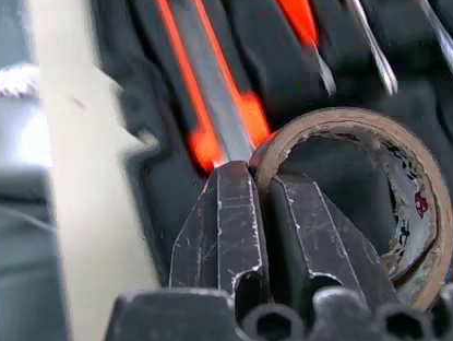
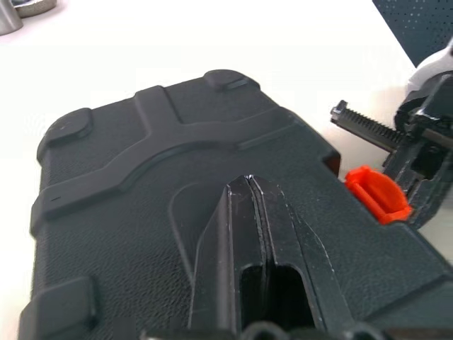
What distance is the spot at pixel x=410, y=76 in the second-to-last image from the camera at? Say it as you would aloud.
Sixteen centimetres
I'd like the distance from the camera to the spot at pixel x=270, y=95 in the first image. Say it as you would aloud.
Sixteen centimetres
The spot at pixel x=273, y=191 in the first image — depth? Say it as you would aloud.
Eight centimetres
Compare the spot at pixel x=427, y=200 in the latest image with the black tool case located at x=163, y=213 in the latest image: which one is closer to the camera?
The black tool case located at x=163, y=213 in the latest image
